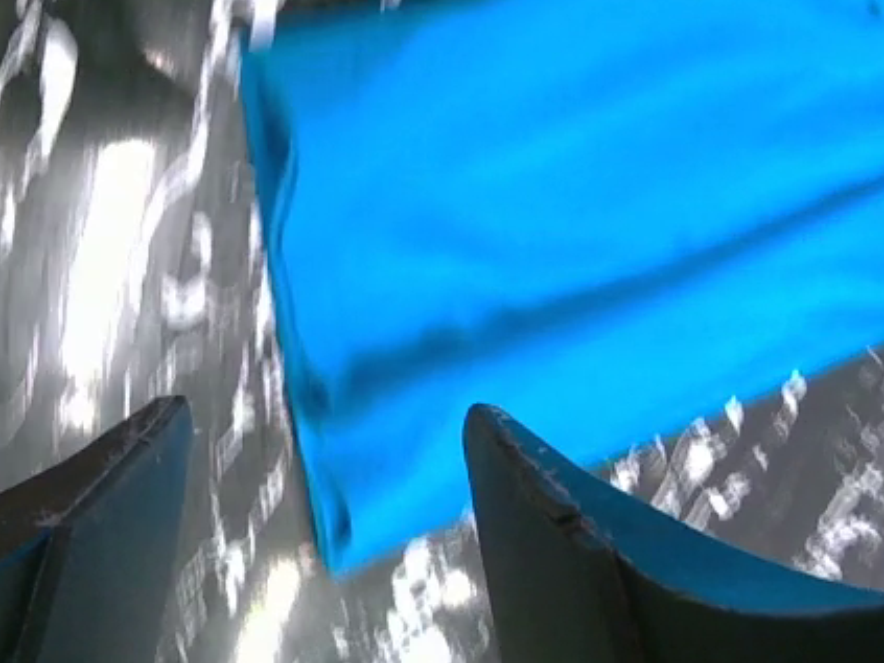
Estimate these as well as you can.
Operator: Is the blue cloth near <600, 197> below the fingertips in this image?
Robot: No.
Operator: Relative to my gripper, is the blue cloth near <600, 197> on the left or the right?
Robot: The blue cloth near <600, 197>? right.
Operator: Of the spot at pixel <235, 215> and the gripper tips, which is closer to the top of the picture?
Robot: The spot at pixel <235, 215> is closer to the top edge than the gripper tips.
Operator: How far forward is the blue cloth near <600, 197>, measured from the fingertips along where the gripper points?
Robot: Approx. 0.146 meters.
